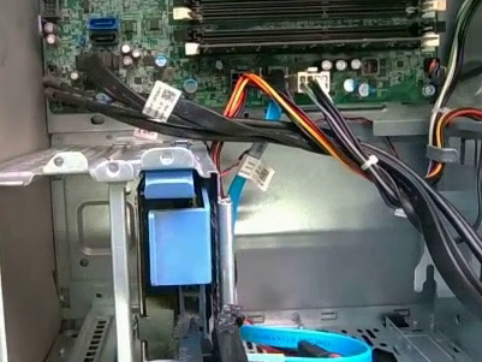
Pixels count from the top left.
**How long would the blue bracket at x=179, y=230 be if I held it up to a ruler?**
3.9 centimeters

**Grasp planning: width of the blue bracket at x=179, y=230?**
2.1 centimeters

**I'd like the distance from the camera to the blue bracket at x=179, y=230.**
16.2 centimeters

